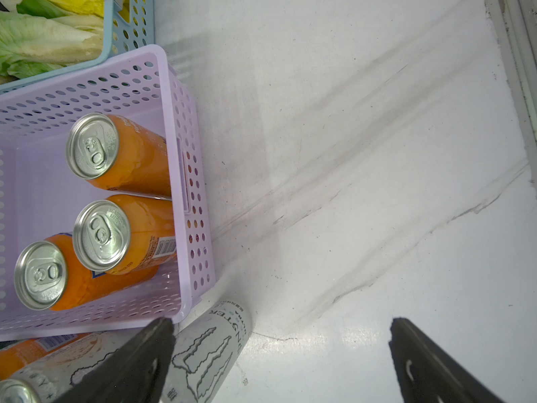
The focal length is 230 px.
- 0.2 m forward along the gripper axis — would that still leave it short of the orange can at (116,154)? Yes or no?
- No
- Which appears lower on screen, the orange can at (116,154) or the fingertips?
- The fingertips
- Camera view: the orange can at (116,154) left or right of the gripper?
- Left
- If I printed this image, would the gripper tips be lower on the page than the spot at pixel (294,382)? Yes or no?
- No
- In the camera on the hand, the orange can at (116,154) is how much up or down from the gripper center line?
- Up: 0.036 m
